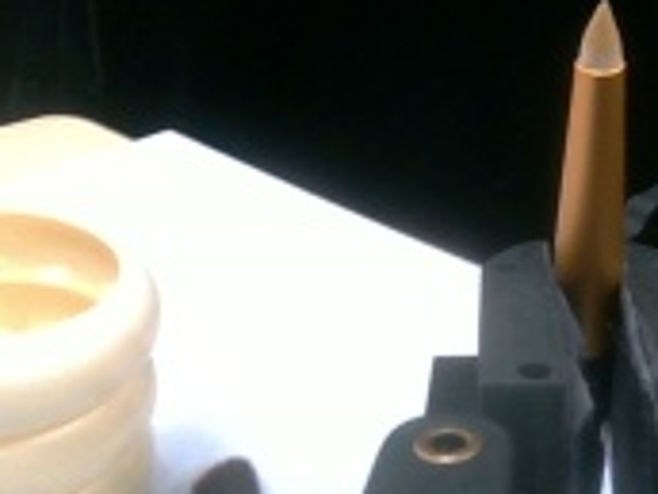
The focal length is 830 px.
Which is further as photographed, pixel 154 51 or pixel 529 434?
pixel 154 51

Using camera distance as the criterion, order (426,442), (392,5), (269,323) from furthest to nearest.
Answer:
(392,5) > (269,323) > (426,442)

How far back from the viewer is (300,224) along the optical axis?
1.821 feet

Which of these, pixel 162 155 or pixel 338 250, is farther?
pixel 162 155

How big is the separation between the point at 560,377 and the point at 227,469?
27.8cm

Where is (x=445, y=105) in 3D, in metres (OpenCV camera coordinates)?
(0.159, -0.190, 1.111)

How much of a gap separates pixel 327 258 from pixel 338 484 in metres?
0.189

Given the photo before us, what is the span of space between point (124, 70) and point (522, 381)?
1.554m

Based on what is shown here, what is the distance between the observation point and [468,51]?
41.82 inches

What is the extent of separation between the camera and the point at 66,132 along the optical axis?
662 millimetres

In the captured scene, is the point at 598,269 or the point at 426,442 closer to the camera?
the point at 426,442

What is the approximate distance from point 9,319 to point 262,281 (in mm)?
175

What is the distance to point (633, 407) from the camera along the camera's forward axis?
8.1cm

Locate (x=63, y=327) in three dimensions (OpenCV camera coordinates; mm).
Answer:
(-77, 24, 268)

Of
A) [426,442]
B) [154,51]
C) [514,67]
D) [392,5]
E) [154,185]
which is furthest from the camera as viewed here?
[154,51]

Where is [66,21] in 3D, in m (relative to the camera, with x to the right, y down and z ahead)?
(-0.432, -0.384, 1.538)

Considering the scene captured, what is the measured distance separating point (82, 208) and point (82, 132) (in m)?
0.151

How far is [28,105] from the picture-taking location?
5.185 feet

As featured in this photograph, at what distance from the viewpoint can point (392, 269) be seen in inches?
20.42

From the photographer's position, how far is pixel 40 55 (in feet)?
5.061

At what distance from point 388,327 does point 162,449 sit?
14.6 centimetres

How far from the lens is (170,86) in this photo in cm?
148.0

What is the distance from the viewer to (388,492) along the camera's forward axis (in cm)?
6.4
